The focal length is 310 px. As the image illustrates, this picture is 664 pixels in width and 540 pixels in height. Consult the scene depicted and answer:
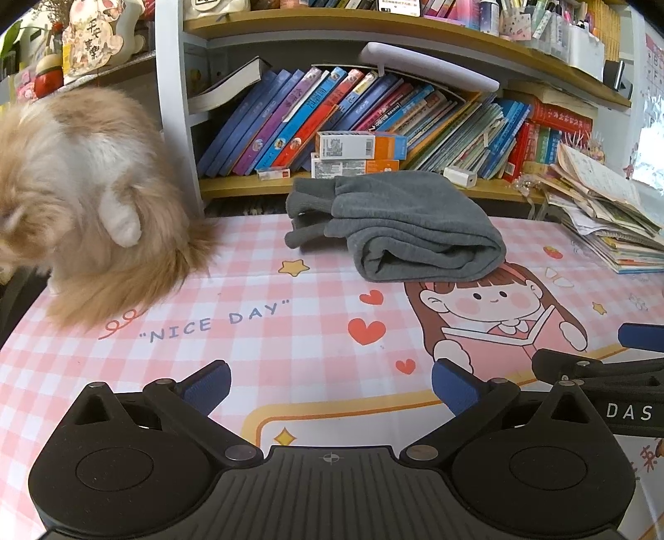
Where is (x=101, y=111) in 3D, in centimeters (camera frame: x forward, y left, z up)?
(23.7, 26.7, 20.3)

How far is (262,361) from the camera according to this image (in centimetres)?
24.3

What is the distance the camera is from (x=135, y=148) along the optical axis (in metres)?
0.277

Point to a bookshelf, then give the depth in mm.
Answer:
(374,125), 477 mm

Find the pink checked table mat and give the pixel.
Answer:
(266, 332)

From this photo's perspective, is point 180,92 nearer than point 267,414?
No

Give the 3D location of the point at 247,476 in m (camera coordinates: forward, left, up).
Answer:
(0.052, 0.017, -0.038)

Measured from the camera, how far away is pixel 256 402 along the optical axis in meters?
0.211

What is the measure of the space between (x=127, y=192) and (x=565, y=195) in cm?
69.9

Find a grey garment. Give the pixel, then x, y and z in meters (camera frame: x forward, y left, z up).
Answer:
[407,227], at (0.299, -0.074, 0.060)

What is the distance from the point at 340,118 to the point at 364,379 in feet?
1.418

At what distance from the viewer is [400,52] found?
12.92 inches

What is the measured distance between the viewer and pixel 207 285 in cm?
32.3

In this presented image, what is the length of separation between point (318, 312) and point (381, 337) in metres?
0.065

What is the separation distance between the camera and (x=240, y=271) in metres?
0.346

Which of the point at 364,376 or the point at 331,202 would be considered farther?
the point at 331,202

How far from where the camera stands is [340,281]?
332mm

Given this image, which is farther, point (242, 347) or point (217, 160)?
point (217, 160)

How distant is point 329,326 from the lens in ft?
0.910

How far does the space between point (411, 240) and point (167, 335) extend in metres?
0.256
